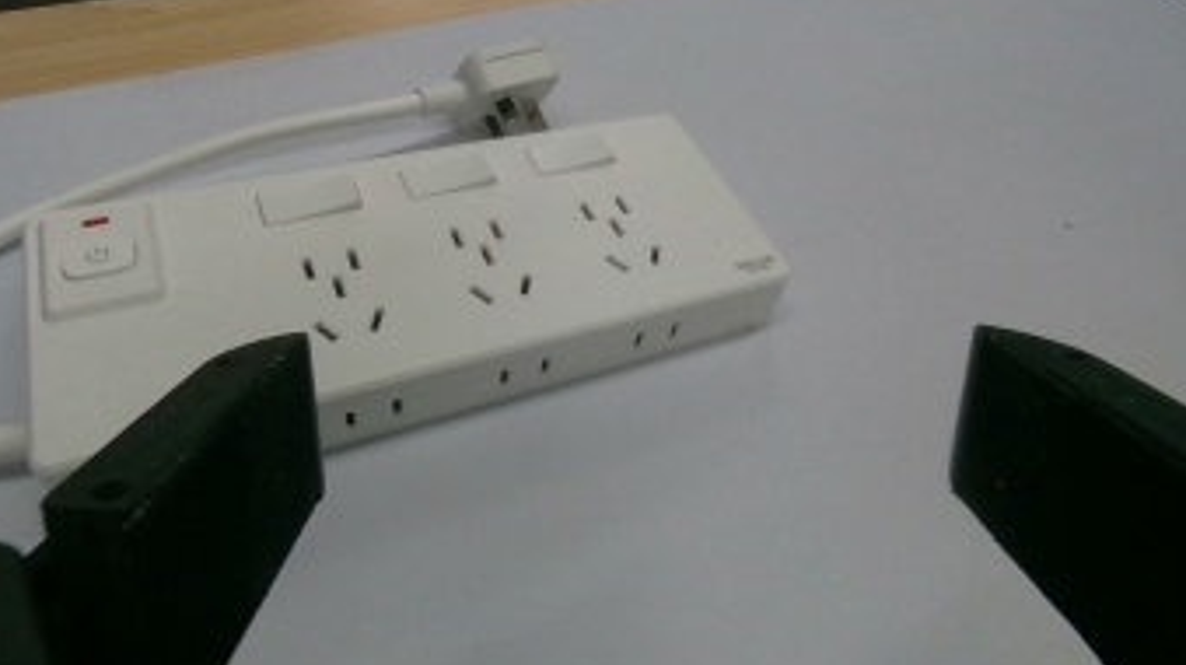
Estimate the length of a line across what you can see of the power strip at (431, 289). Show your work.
Physical size ~ 21.2 cm
Edges: (32, 354), (765, 236)
Size in the image = sqrt((765 - 32)**2 + (354 - 236)**2) = 742 px
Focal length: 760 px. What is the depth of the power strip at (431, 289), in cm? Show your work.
Distance = focal length * physical size / size in the image = 760 * 21.2 / 742 = 21.7 cm
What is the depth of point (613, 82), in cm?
33.8
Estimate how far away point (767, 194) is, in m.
0.306
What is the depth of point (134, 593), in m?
0.063
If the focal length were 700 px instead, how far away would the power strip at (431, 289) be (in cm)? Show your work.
Distance = focal length * physical size / size in the image = 700 * 21.2 / 742 = 20.0 cm
